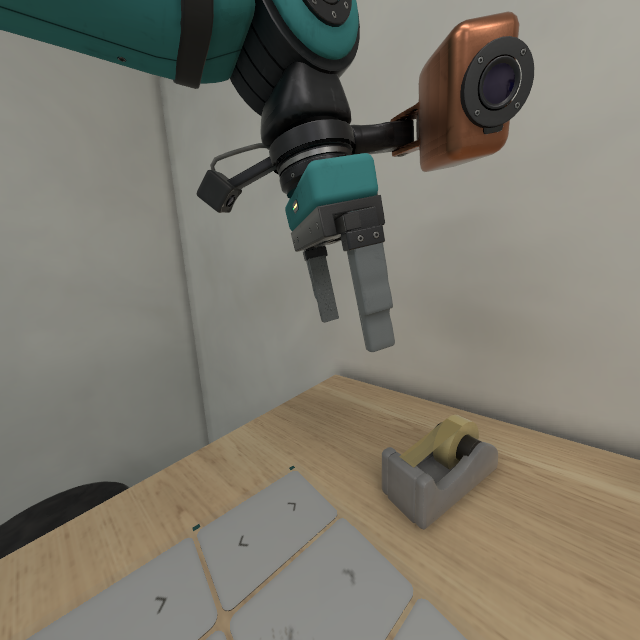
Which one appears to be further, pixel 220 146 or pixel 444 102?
pixel 220 146

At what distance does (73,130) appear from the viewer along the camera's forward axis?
2.745 feet

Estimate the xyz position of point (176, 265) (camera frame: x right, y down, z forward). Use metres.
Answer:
(-0.637, -0.242, 1.113)

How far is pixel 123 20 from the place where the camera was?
125 millimetres

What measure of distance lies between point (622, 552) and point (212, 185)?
1.555 feet

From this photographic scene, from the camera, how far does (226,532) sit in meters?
0.255

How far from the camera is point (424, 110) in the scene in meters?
0.181

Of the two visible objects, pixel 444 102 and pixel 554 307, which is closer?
pixel 444 102

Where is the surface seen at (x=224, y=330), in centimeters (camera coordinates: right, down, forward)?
(-38.2, 4.2, 100.2)

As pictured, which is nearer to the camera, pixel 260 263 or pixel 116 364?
pixel 260 263

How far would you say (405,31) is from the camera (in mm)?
428

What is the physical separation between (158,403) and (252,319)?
653mm

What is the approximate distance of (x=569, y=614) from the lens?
186mm

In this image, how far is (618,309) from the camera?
326 mm

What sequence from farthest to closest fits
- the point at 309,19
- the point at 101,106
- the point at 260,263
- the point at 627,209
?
the point at 101,106, the point at 260,263, the point at 627,209, the point at 309,19

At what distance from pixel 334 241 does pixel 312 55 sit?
0.127 metres

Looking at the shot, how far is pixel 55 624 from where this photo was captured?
0.191 m

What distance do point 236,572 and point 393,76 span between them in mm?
729

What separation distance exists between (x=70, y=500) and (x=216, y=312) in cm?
67.1

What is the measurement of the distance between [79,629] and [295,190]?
0.371 meters

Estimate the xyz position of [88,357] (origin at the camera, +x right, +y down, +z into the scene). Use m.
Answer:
(-0.846, 0.137, 0.916)

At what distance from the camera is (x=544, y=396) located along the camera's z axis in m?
0.390

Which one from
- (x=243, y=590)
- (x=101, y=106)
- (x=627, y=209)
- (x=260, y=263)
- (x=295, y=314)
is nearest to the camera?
(x=243, y=590)
